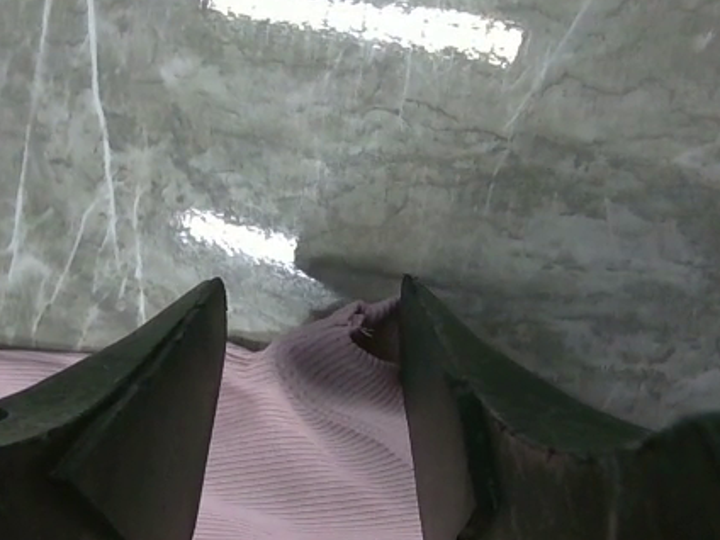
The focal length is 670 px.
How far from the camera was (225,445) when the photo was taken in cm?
18.7

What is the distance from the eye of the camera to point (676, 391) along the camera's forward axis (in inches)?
5.37

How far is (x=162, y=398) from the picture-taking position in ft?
0.32

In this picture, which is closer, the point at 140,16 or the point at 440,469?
the point at 440,469

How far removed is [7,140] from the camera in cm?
19.0

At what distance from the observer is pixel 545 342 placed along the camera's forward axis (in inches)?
5.66

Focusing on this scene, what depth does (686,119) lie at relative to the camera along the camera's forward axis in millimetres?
120

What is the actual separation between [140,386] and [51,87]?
12.3 cm

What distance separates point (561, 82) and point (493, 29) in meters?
0.02

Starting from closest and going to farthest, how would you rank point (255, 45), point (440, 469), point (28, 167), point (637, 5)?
point (440, 469), point (637, 5), point (255, 45), point (28, 167)

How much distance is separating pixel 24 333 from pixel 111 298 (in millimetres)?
43

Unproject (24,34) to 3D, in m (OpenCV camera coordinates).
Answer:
(-0.093, -0.065, 0.175)

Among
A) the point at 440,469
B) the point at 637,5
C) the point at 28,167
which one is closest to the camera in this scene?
the point at 440,469

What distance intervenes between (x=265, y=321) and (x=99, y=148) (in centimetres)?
6.6

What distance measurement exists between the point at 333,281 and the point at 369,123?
0.04 m

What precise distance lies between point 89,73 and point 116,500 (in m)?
0.13

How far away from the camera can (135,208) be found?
0.583 feet

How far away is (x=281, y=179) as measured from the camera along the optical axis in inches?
6.18

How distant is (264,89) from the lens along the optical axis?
0.15 metres

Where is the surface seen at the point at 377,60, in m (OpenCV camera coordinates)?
(0.004, -0.044, 0.138)

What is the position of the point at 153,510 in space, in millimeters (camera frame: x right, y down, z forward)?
(-29, 33, 94)

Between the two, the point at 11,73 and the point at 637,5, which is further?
the point at 11,73

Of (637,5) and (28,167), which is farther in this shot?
(28,167)
